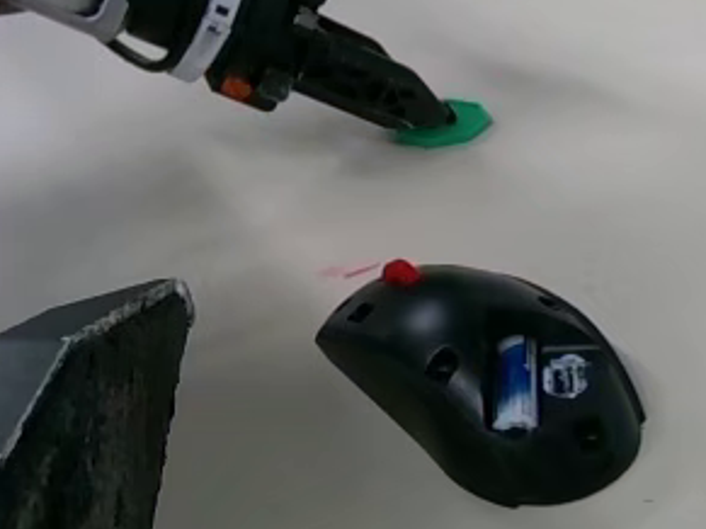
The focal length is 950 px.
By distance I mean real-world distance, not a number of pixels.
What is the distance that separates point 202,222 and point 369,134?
0.10 meters

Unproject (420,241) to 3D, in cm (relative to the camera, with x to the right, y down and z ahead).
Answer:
(2.7, -0.9, 36.8)

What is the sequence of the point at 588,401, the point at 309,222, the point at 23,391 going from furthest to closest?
1. the point at 309,222
2. the point at 588,401
3. the point at 23,391

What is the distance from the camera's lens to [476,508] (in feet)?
0.82

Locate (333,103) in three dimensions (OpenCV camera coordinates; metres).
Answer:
(-0.008, -0.073, 0.432)

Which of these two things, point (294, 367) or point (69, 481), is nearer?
point (69, 481)

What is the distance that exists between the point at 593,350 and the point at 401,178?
0.17 metres

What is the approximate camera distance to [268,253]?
374 millimetres

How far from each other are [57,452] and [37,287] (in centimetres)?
31.3

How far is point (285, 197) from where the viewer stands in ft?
1.35

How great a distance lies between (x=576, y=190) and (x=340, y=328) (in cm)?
14.4

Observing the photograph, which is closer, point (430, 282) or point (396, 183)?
point (430, 282)

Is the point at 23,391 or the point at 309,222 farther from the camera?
the point at 309,222

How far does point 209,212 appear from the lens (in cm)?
40.9

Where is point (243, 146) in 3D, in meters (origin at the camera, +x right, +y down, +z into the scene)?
(-0.052, -0.057, 0.465)

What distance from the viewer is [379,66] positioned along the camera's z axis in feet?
1.39

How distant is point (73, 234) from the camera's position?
404mm

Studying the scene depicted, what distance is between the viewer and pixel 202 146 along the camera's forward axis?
1.544 feet

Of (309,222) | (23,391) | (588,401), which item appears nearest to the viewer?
(23,391)

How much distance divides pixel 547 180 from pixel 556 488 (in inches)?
7.34

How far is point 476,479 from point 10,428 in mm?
194

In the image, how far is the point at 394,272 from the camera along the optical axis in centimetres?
29.7

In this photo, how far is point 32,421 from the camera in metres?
0.07
